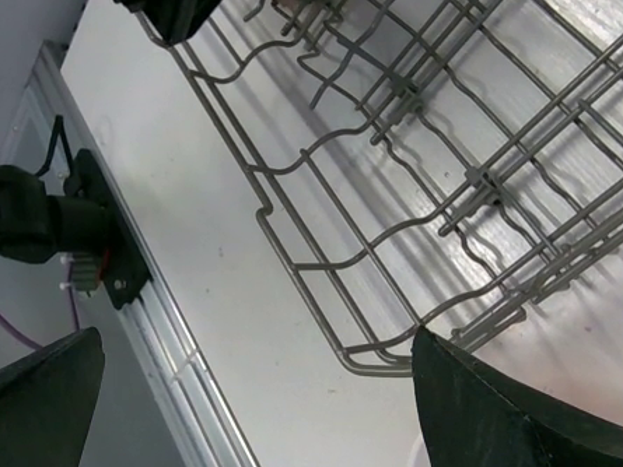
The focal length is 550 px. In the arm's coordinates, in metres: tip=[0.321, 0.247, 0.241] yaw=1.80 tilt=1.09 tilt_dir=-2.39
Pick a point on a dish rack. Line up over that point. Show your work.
Dish rack: pixel (454, 119)
Spot straight below the gripper: (542, 307)
Error right in the image: about -0.051 m
Error up in the image: about 0.117 m
Image right, in the arm's axes = (cos(yaw), sin(yaw)) = (cos(1.80), sin(1.80)) = (-0.227, 0.974)
Image up, in the arm's axes = (-sin(yaw), cos(yaw)) = (-0.974, -0.227)
Move = error right * image right + error up * image up = -0.051 * (-0.227, 0.974) + 0.117 * (-0.974, -0.227) = (-0.102, -0.076) m
New position = tip + move = (0.321, 0.247) + (-0.102, -0.076) = (0.219, 0.171) m
Distance to move = sqrt((-0.102)^2 + (-0.076)^2) = 0.127 m
Already lined up (within 0.02 m)? 0.127 >= 0.02, so no
